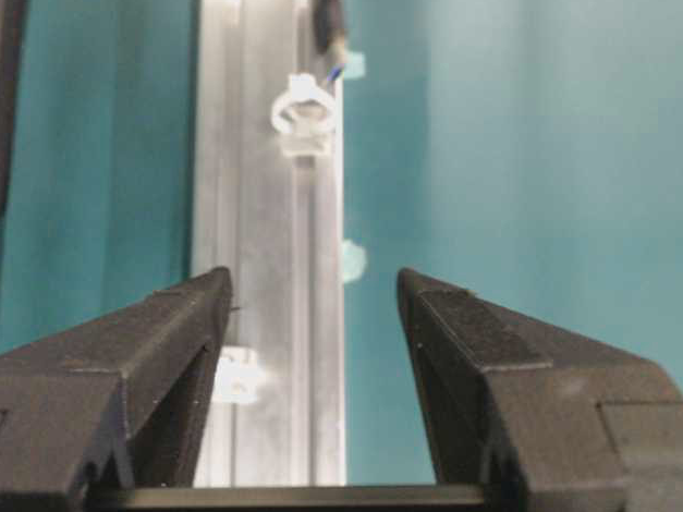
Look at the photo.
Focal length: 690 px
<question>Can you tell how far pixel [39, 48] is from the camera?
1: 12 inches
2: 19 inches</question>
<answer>1</answer>
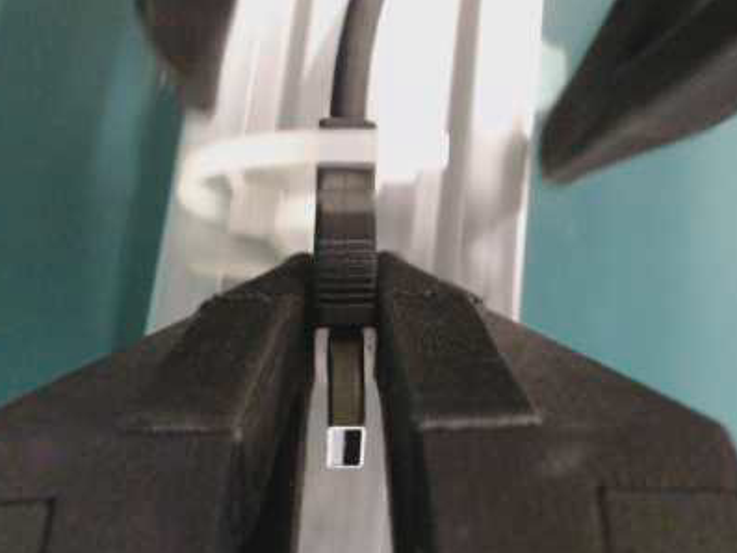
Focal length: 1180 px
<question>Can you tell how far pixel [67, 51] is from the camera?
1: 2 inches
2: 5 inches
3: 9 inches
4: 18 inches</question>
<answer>3</answer>
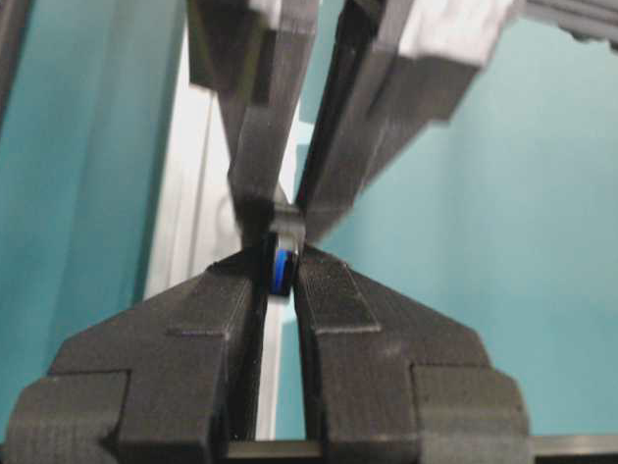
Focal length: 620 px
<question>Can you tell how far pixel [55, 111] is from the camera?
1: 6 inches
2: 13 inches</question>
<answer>2</answer>
